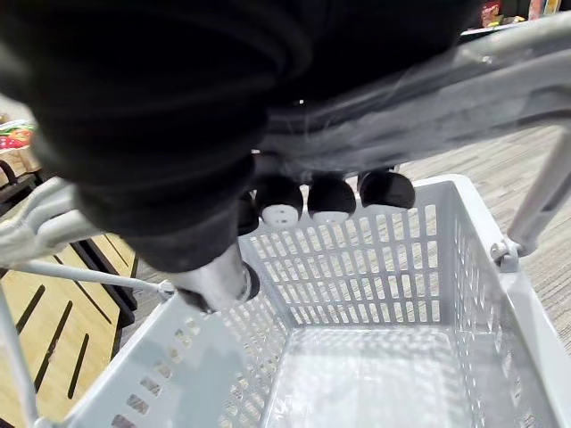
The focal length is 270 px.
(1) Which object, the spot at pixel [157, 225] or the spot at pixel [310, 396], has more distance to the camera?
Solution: the spot at pixel [310, 396]
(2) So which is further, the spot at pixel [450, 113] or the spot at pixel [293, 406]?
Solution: the spot at pixel [293, 406]
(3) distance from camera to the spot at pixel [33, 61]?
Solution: 4.1 centimetres
